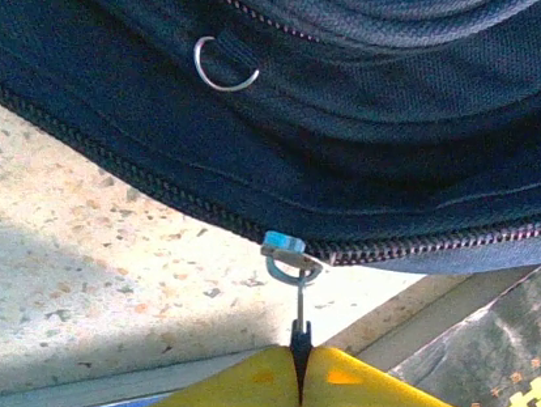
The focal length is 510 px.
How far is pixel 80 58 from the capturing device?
0.114m

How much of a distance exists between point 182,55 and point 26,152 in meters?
0.050

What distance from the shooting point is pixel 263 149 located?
4.80 inches

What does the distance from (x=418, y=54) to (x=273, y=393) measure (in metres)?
0.081

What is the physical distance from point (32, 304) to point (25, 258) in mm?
12

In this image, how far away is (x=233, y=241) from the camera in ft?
0.478

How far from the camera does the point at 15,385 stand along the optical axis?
137 mm

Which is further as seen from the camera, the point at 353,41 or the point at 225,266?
the point at 225,266

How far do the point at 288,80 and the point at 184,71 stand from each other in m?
0.024

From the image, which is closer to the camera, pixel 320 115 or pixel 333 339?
pixel 320 115

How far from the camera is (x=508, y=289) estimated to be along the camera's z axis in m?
0.149

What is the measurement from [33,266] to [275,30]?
8.6 centimetres

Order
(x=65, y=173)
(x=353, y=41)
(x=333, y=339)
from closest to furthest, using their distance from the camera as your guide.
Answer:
(x=353, y=41)
(x=65, y=173)
(x=333, y=339)

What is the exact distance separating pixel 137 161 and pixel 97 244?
3.5 cm

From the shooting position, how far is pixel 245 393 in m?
0.075

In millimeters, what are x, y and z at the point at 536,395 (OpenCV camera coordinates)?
(84, 61, 156)

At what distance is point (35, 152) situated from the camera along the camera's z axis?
0.132m

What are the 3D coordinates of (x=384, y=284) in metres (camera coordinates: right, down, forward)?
(0.036, 0.025, 0.158)

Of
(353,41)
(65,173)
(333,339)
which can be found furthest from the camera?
(333,339)

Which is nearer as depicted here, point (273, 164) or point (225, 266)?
point (273, 164)

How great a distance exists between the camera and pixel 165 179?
0.370ft

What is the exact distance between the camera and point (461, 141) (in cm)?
12.4

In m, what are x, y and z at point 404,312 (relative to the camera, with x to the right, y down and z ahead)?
(0.043, 0.034, 0.160)
